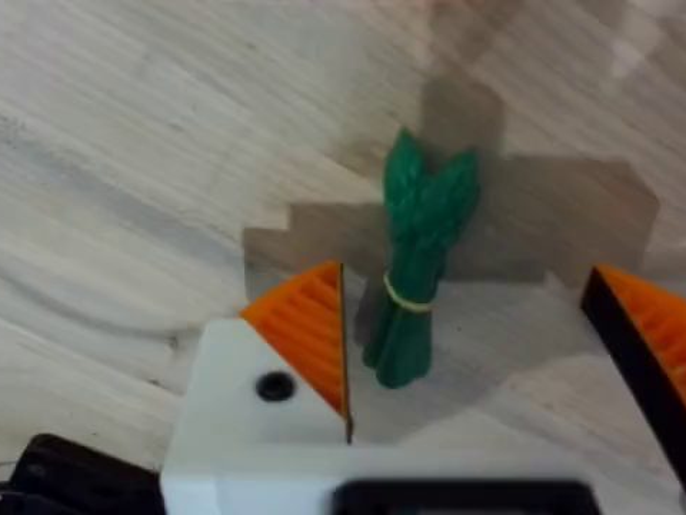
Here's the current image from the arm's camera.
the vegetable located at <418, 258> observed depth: 17.7 centimeters.
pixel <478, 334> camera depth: 22.2 centimeters.
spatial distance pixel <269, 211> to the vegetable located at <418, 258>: 5.9 centimeters.
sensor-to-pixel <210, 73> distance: 17.1 centimeters.
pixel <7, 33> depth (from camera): 16.7 centimeters.
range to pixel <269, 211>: 19.5 centimeters.
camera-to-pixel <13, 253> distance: 20.8 centimeters.
